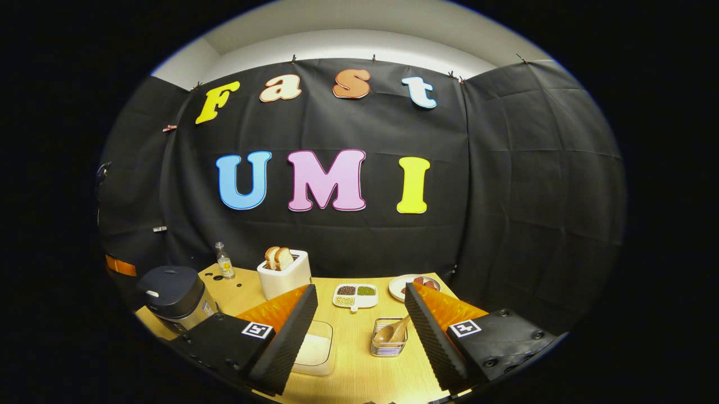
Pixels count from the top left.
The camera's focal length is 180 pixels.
Which is closer to the camera if you compare the surface at [268, 181] and the yellow label near [224, 262]? yellow label near [224, 262]
Does the surface at [437, 134] appear closer to the camera than the surface at [504, 179] in this picture? no
Estimate how far from the lens the surface at [269, 162] is. In centimetres, please. Just the number. 76.7
What is the direct line distance between the yellow label near [224, 262] and the surface at [380, 292]? In centimetres, please. Just the number. 68.4
What's the length of the vector from the surface at [437, 134] to the surface at [269, 162]? In centimetres, please. Just the number. 93.1
